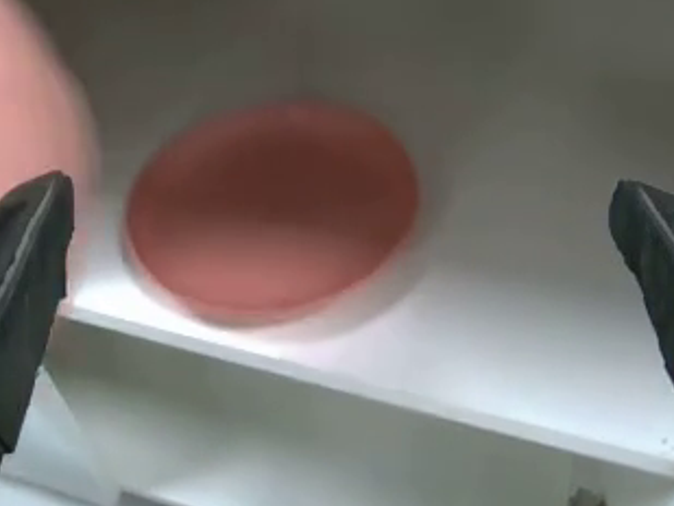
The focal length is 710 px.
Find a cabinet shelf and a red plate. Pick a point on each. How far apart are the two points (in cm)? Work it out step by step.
Cabinet shelf: at (321, 360), depth ≈ 37.7 cm
Red plate: at (275, 208), depth ≈ 43.3 cm
Gap in the image plane ≈ 8.5 cm
Depth gap = 43.3 - 37.7 = 5.6 cm
Distance = sqrt(gap in the image plane^2 + depth gap^2) = sqrt(8.5^2 + 5.6^2) = 10.2 cm
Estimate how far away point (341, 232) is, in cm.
41.6
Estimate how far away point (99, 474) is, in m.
0.58
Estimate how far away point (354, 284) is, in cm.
38.8
